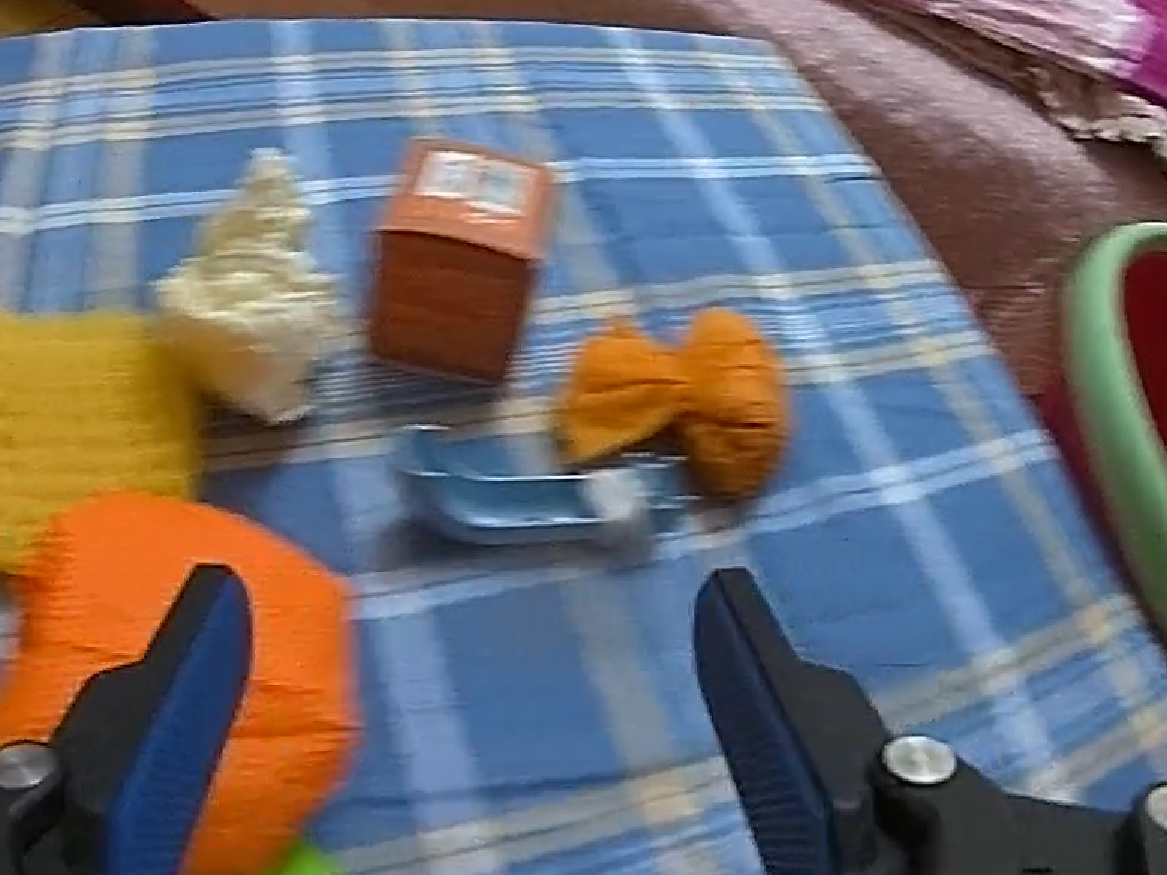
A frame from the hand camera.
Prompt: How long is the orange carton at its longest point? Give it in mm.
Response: 64 millimetres.

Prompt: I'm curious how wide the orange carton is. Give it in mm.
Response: 42 millimetres.

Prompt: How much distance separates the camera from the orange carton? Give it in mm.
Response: 231 millimetres.

